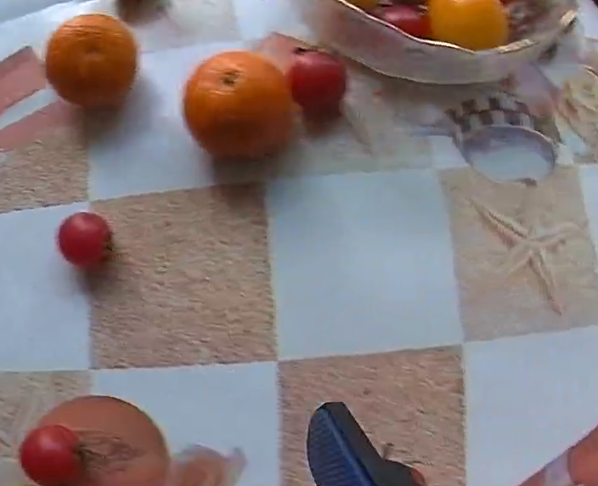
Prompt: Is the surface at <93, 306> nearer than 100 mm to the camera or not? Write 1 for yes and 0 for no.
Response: 0

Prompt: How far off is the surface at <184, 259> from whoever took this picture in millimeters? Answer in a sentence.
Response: It's about 181 mm away.

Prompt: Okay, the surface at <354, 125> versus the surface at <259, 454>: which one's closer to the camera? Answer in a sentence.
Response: The surface at <259, 454> is closer to the camera.

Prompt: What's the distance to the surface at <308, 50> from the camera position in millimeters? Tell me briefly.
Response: Depth: 185 mm.

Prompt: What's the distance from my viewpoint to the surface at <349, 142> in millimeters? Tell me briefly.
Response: About 194 mm.

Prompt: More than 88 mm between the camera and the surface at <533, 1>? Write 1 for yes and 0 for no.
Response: 1

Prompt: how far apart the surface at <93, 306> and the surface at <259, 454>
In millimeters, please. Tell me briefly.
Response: approx 79 mm

